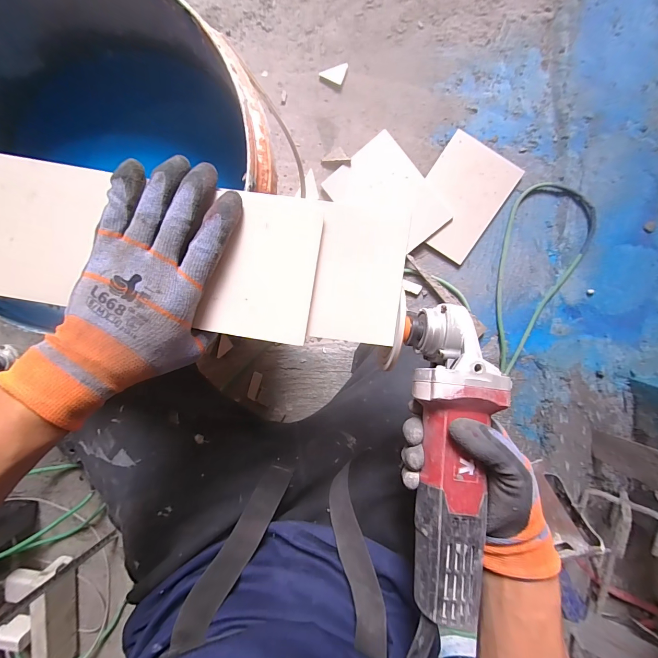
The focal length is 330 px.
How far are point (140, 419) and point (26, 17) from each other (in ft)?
1.282

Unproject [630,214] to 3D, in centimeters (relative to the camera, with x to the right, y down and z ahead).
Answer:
(53.4, -20.2, 58.3)

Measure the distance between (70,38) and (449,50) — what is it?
56.4cm

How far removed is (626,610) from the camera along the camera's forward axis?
2.123 ft

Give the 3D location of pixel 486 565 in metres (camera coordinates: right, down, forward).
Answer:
(0.134, 0.201, 0.279)

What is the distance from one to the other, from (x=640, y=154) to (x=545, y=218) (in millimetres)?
183

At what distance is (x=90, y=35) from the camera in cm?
31.9

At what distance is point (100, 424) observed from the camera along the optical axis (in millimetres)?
367

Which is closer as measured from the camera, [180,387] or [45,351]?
[45,351]

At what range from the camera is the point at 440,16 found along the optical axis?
1.855ft

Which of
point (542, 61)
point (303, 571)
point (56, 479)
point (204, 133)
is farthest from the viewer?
point (56, 479)

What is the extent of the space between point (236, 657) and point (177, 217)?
32.1 cm

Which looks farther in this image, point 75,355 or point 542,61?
point 542,61

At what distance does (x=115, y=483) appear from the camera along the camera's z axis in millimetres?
361

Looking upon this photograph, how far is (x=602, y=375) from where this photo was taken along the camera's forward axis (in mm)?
614

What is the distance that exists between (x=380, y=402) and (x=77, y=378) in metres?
0.328

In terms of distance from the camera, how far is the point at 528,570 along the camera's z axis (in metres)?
0.262

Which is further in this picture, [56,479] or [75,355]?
[56,479]

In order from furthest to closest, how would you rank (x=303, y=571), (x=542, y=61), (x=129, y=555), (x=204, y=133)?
(x=542, y=61) → (x=204, y=133) → (x=129, y=555) → (x=303, y=571)

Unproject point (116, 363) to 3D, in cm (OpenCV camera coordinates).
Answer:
(-14.4, 2.3, 22.4)

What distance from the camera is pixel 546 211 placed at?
59.3cm

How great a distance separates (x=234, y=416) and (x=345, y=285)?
0.846ft

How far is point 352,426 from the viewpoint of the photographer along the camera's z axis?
42.5 cm
